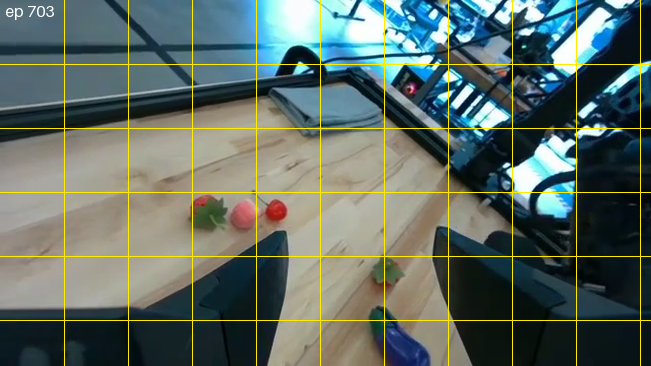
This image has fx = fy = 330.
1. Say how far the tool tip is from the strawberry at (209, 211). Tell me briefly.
Distance from the fingertips to the strawberry at (209, 211): 24.9 centimeters.
